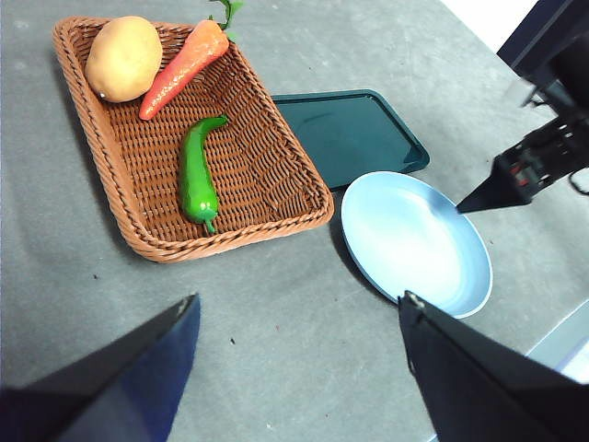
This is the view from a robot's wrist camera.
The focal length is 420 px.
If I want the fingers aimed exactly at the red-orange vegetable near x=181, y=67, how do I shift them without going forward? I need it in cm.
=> 12.8 centimetres to the left, then 6.9 centimetres up
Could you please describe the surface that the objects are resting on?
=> The objects are resting on a grey, speckled surface.
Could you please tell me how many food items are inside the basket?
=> There are three food items inside the basket.
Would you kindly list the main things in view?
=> In view are a brown wicker basket holding a potato, a carrot and a green pepper, along with a dark green tray, a light blue plate, part of another pale blue object and black gripper parts.
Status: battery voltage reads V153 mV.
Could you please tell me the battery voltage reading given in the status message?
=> V153 mV
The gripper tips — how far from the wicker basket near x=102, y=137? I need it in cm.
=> around 28.6 centimetres
